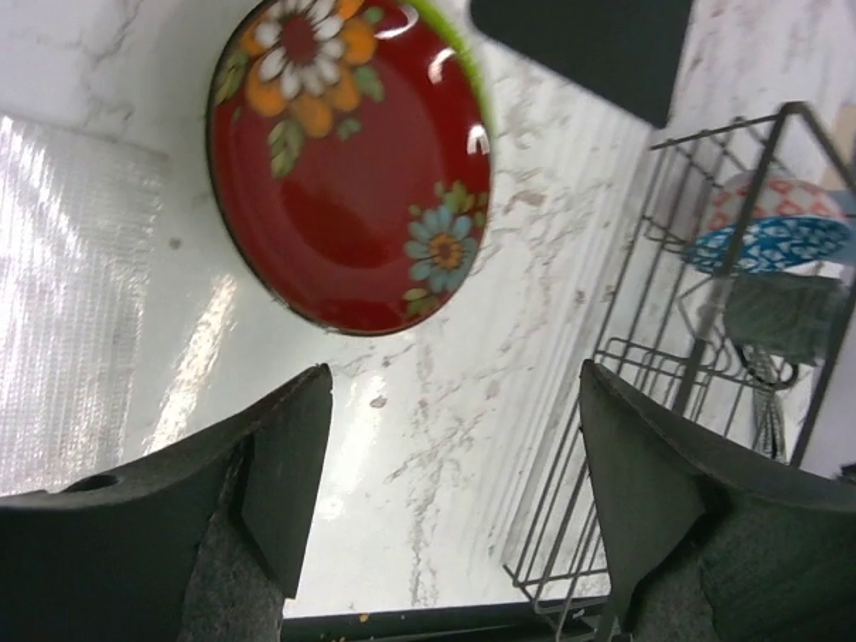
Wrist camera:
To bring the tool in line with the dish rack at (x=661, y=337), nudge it right.
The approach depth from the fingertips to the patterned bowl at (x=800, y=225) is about 0.214 m.
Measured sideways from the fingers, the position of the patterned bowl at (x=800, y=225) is 0.245 m to the right.
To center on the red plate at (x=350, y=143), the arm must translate left.
